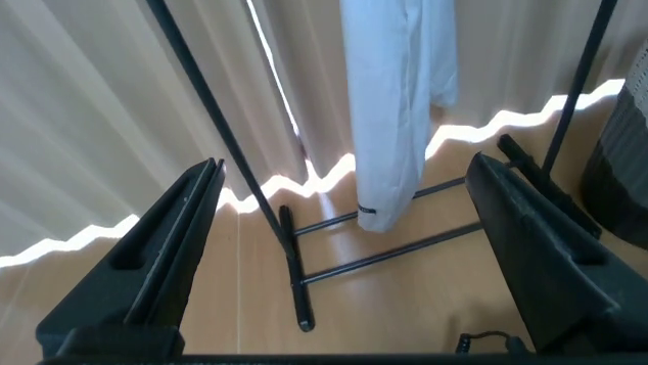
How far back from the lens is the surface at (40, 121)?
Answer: ~31.1 inches
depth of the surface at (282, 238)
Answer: ~33.2 inches
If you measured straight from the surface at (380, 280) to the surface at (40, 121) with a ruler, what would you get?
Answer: ~36.3 inches
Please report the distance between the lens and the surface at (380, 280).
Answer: ~32.9 inches
